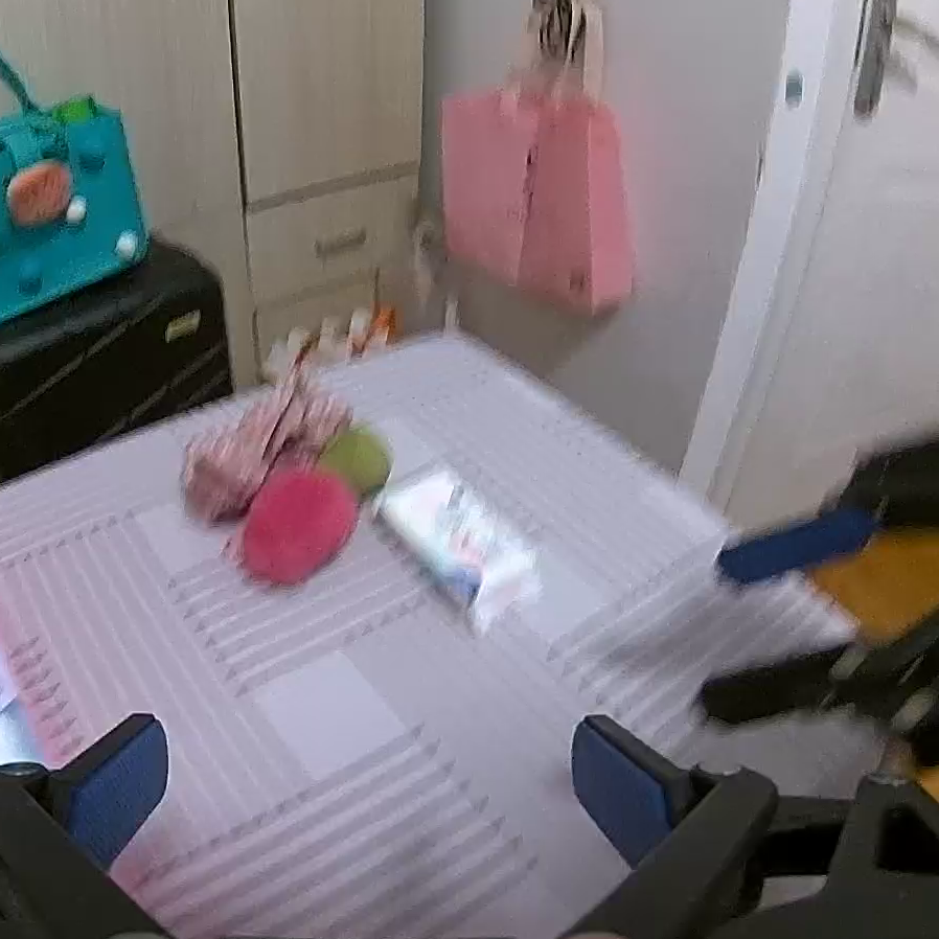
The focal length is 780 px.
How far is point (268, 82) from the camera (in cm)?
101.2
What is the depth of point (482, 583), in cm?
35.8
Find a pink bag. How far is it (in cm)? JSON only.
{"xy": [537, 199], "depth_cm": 96.8}
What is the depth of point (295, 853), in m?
0.285
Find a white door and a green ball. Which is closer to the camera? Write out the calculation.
White door: pixel (909, 214), depth ≈ 87.5 cm
Green ball: pixel (360, 457), depth ≈ 40.6 cm
Comparison: 40.6 < 87.5
Closer: green ball
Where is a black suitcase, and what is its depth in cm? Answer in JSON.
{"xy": [98, 361], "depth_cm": 89.1}
